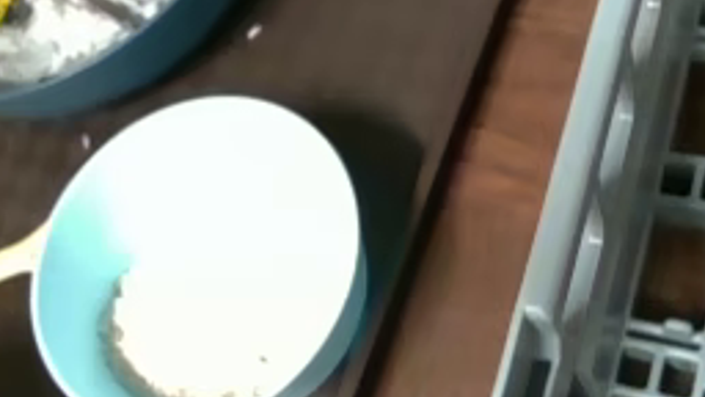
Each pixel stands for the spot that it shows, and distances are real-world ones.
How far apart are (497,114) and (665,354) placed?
11.7 centimetres

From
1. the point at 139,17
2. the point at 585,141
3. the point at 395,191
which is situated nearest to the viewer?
the point at 585,141

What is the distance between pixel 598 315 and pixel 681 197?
6.8cm

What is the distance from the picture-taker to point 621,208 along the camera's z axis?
0.839 ft

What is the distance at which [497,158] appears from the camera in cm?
33.7

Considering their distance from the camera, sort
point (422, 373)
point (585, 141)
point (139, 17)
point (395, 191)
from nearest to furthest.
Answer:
1. point (585, 141)
2. point (422, 373)
3. point (395, 191)
4. point (139, 17)

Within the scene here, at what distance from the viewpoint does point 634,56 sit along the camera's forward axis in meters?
0.258

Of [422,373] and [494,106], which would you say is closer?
[422,373]

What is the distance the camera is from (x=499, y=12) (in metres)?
0.363

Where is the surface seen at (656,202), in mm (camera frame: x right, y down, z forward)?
(103, 1, 294)

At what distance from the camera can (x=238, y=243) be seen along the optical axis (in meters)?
0.346

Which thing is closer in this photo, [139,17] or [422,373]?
[422,373]

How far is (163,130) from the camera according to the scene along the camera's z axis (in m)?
0.334

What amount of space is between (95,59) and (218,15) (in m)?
0.058

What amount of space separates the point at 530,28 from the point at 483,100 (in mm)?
36

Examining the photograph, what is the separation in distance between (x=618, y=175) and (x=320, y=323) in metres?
0.124

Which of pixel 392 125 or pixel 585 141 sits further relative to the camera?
pixel 392 125

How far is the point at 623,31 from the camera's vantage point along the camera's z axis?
0.233 meters

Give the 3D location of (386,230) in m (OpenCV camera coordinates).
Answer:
(0.014, 0.012, 0.337)

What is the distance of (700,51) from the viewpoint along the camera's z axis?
314 millimetres

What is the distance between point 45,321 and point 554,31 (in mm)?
218

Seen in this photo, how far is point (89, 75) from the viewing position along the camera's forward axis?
0.371m

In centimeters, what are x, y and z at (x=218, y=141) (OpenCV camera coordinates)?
(-4.7, -2.0, 33.4)
